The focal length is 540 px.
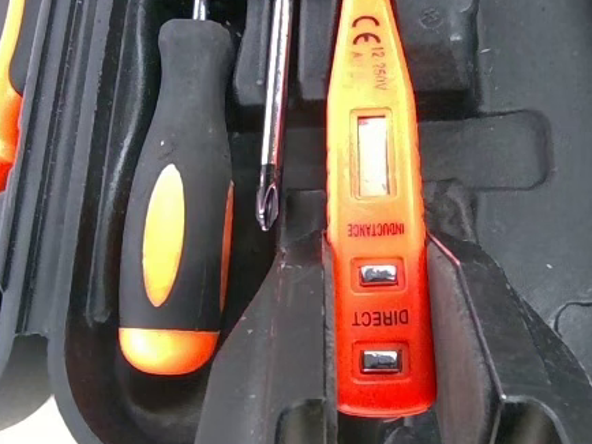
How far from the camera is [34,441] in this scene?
5.70 inches

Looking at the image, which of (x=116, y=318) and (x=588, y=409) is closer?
(x=588, y=409)

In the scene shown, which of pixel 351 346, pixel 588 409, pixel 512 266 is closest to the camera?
pixel 588 409

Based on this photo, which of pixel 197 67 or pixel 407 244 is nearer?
pixel 407 244

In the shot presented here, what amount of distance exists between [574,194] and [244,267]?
0.078 m

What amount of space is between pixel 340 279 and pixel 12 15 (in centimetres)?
11.9

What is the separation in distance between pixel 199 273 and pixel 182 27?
6.1 centimetres

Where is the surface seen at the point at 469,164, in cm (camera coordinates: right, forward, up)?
(4.1, 12.3, 1.4)

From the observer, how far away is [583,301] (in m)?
0.111

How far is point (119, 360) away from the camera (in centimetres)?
12.3

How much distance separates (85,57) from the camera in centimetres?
13.5

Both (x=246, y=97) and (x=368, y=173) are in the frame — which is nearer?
(x=368, y=173)

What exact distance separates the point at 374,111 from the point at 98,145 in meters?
0.068

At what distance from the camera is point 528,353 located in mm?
63

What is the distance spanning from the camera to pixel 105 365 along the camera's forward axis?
12.1 centimetres

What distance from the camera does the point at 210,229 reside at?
120 mm

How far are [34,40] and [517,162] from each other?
12.2 cm

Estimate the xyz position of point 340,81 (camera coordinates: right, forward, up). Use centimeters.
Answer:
(0.9, 10.5, 2.8)

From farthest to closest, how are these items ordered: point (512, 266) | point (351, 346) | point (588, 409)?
point (512, 266) → point (351, 346) → point (588, 409)

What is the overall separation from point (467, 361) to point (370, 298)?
0.078 feet

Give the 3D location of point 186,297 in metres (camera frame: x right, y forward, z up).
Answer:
(-0.024, 0.118, -0.016)

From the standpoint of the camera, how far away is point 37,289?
12.4 cm

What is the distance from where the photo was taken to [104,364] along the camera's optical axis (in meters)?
0.121
